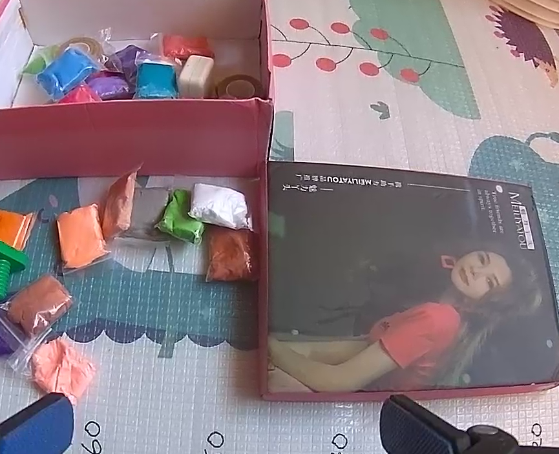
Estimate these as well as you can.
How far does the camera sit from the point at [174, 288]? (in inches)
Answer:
15.8 inches
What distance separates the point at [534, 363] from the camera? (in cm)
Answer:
37.6 centimeters
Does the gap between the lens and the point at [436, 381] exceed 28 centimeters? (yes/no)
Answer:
Yes
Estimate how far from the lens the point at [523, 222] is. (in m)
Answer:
0.441 meters
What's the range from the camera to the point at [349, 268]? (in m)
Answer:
0.394 meters
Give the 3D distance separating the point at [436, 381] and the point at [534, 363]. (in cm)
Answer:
10.4 centimeters
